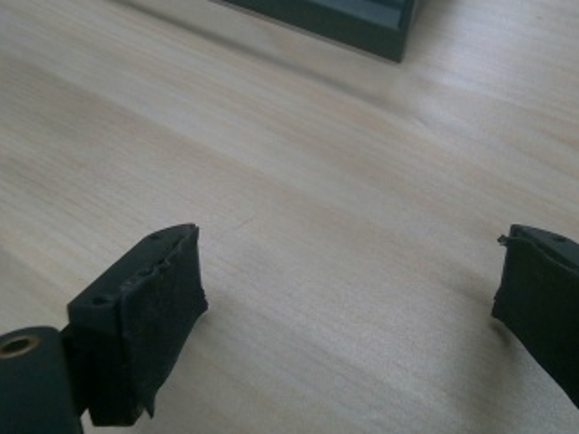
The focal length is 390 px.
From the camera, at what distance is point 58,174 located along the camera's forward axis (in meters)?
0.133

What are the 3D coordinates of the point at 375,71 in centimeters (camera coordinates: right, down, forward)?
(3.4, -5.7, 15.2)

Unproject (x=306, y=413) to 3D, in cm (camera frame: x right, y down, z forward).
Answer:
(0.4, 4.6, 9.3)

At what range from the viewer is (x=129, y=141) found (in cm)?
13.9

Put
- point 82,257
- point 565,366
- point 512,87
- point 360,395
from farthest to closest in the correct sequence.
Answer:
point 512,87 → point 82,257 → point 360,395 → point 565,366

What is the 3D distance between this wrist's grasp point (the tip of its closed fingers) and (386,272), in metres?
0.015

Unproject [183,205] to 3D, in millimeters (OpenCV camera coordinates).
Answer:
(-33, -4, 124)

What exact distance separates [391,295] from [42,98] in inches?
5.67

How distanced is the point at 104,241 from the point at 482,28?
0.560 ft

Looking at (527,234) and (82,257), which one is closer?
(527,234)

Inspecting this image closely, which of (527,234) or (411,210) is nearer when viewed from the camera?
(527,234)

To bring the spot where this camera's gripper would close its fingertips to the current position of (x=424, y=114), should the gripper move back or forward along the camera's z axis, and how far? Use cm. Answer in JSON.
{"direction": "forward", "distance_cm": 2.8}

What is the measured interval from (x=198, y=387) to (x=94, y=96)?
0.114 m

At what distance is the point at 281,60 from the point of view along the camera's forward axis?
0.158m

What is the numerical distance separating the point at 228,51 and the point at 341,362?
5.03 inches

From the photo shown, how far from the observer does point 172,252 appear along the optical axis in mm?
79

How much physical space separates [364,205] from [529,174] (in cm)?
5.7

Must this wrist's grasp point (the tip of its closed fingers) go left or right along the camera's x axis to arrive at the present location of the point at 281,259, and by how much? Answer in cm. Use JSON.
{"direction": "left", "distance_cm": 1.8}

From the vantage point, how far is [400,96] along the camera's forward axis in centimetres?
14.5

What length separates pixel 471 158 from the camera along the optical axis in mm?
129

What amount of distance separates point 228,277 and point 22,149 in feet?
0.291

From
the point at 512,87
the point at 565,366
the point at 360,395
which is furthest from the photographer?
the point at 512,87

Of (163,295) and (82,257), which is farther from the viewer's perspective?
(82,257)

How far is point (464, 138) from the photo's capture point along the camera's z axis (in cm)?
13.4

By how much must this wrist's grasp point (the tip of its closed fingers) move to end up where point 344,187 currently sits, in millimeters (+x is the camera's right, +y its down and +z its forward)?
(2, -16, 14)

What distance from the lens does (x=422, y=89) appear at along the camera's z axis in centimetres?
14.6

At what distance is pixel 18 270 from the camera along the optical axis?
0.116 meters
